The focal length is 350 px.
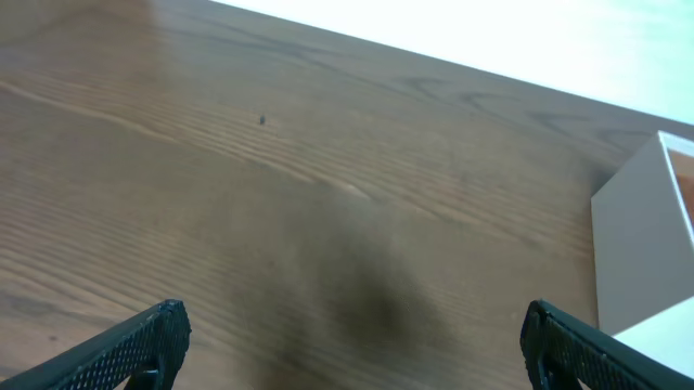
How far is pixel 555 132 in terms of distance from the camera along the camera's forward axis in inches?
19.57

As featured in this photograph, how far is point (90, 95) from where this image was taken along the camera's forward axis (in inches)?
16.38

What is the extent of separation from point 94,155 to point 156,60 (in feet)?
0.64

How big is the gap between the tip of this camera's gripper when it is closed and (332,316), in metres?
0.20

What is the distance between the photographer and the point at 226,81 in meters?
0.47

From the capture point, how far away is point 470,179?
40.8cm

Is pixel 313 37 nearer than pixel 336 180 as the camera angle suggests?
No

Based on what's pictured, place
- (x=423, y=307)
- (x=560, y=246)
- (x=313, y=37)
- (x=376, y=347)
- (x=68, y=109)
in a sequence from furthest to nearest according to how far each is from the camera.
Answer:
(x=313, y=37) > (x=68, y=109) > (x=560, y=246) > (x=423, y=307) > (x=376, y=347)

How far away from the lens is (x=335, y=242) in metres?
0.33

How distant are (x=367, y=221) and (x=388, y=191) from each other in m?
0.05

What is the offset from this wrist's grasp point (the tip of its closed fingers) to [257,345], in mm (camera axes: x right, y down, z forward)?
(-67, 77, 164)

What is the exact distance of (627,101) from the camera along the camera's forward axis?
0.56m

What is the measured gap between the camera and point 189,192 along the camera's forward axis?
34.3 centimetres

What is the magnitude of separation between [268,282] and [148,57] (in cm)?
38.9

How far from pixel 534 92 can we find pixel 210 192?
0.51 meters

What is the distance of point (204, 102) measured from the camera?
43.7cm

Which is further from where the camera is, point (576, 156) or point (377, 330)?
point (576, 156)

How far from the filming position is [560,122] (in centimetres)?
51.3

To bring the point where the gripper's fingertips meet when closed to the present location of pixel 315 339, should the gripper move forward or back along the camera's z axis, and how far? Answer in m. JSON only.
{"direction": "forward", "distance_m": 0.172}

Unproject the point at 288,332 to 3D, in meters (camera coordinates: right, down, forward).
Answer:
(-0.046, 0.105, 0.268)

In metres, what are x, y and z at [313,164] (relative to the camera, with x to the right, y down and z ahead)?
(-0.039, -0.034, 0.390)

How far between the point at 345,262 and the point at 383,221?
62 millimetres

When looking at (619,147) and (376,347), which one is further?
(619,147)

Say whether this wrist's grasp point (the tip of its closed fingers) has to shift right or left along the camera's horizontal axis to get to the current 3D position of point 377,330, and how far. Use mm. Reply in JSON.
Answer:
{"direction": "right", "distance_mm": 24}

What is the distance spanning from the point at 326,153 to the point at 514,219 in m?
0.22

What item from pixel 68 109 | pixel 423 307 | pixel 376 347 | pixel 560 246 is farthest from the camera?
pixel 68 109

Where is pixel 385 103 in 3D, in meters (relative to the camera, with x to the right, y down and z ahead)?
(0.050, -0.127, 0.487)
